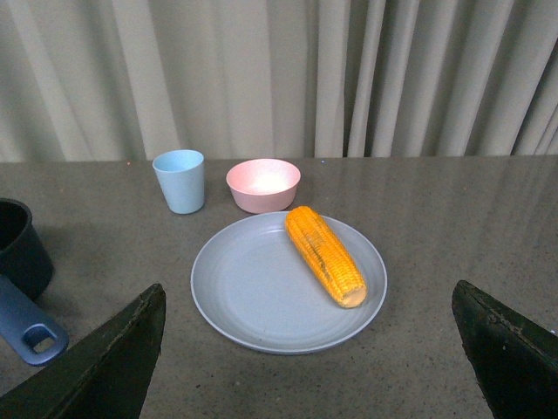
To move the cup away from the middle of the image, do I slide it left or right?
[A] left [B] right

A

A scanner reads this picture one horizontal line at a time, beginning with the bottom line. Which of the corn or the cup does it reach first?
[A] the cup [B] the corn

B

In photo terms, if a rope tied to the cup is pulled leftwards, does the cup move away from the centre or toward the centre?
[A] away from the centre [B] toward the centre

A

